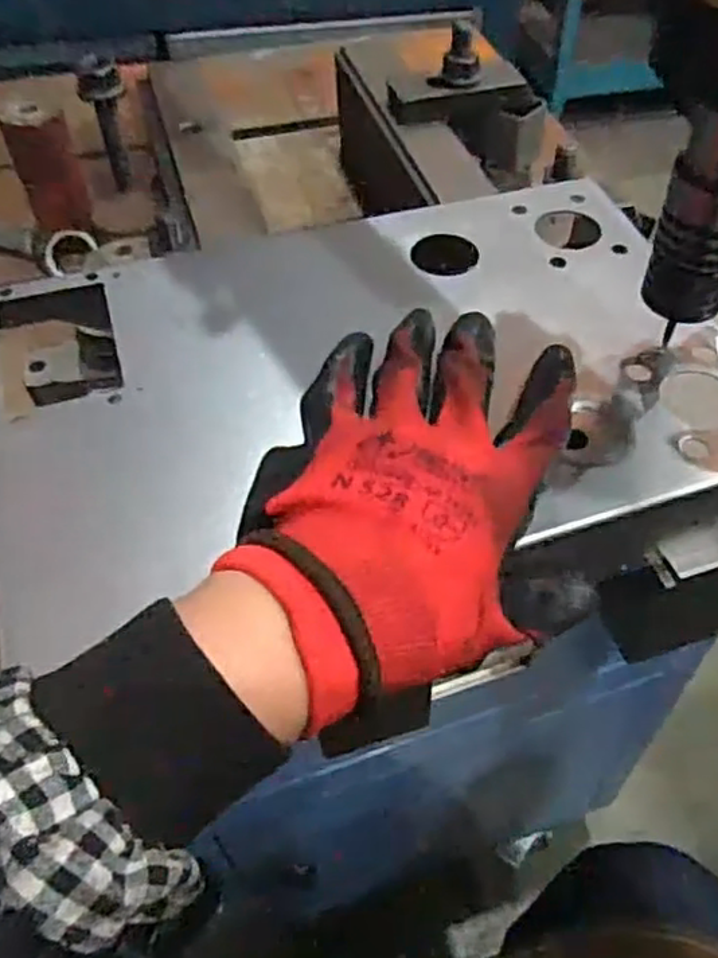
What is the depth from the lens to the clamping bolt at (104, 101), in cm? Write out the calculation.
Edge pixels: (84, 55), (128, 189)
Real span across the view ≈ 8.5 cm
Span in pixels = √((128 − 84)² + (189 − 55)²) = 141 px
Focal length ≈ 820 px
Depth = focal length × real span / span in pixels = 820 × 8.5 / 141 = 49.4 cm
